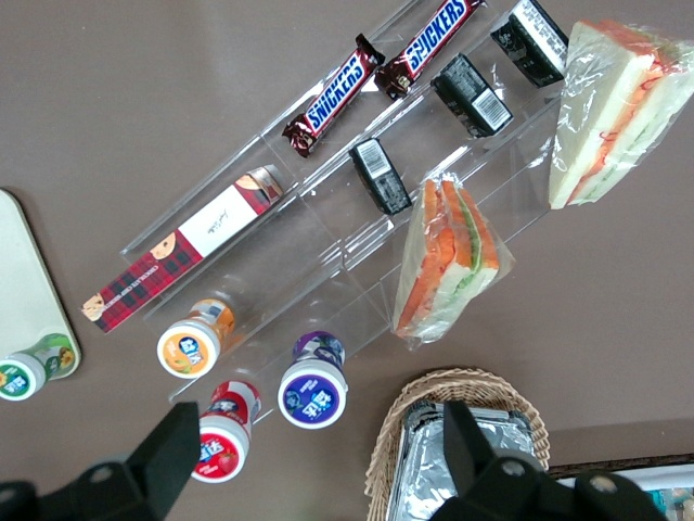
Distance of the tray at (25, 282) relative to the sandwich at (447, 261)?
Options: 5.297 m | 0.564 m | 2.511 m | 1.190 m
0.564 m
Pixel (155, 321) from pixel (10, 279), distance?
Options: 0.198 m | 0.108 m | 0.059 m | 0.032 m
0.198 m
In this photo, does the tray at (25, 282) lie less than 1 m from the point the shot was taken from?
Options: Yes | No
Yes
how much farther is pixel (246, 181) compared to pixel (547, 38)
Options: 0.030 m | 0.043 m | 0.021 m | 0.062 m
0.062 m
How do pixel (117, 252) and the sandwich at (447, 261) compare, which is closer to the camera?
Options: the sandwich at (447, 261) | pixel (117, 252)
the sandwich at (447, 261)
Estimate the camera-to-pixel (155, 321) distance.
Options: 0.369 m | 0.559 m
0.559 m
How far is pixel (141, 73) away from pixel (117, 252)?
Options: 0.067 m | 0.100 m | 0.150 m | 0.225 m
0.225 m
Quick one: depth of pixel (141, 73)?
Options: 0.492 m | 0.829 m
0.492 m
